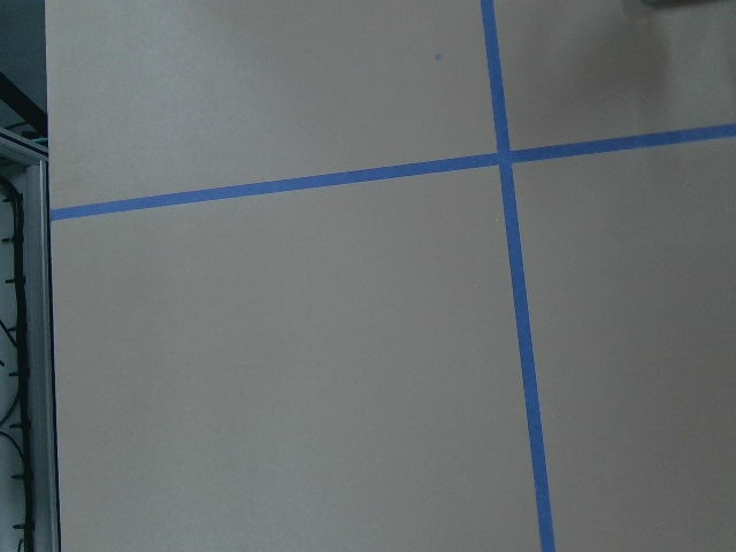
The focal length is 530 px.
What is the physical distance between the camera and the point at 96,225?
1.566ft

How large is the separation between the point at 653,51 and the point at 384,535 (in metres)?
0.436

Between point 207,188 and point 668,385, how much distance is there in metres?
0.403

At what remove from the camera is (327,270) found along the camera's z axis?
44.3 centimetres

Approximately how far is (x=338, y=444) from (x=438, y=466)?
3.19 inches

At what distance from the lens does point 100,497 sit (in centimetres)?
45.7

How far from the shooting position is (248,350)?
0.448m

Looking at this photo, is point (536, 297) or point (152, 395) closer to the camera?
point (536, 297)

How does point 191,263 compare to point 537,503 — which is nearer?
point 537,503

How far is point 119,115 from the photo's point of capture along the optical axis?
0.482 metres

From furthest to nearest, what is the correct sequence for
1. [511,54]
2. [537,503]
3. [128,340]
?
[128,340], [511,54], [537,503]

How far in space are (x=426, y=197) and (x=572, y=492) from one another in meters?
0.254

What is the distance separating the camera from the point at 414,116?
1.450 feet

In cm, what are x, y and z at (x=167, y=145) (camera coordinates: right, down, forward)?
(-17.8, -11.8, 47.3)

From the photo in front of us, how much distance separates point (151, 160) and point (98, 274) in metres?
0.111

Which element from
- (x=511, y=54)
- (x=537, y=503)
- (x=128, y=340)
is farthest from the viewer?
(x=128, y=340)

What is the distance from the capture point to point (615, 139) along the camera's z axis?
417mm

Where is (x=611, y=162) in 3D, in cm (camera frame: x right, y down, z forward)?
(19.0, -9.0, 41.6)

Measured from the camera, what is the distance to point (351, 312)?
1.436ft

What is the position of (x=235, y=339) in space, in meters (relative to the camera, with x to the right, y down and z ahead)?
(-0.112, 0.052, 0.450)

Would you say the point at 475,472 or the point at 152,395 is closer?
the point at 475,472

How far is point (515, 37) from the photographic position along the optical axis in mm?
434

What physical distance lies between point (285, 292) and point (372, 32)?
0.232m
